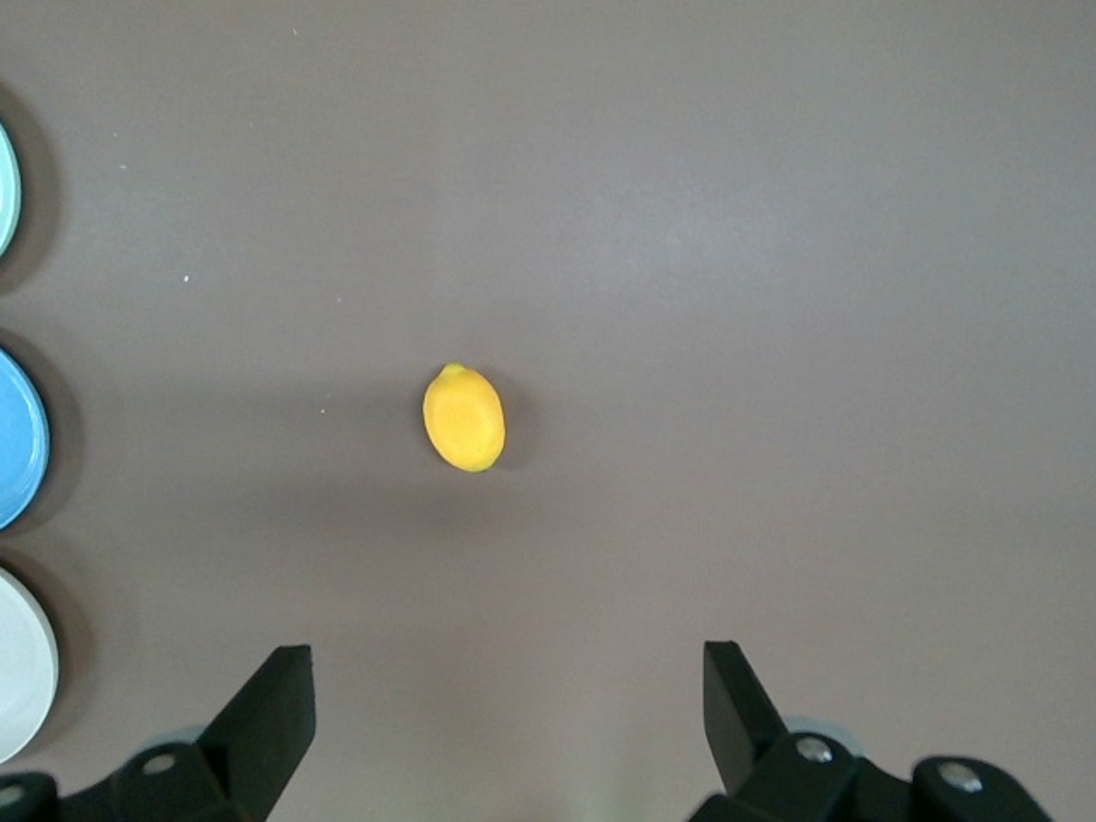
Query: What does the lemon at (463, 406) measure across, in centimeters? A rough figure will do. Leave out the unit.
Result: 6
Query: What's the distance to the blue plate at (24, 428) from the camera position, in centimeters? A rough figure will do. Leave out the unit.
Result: 57
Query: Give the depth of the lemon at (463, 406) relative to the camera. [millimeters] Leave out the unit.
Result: 523
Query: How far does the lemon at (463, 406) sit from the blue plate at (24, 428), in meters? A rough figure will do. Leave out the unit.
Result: 0.39
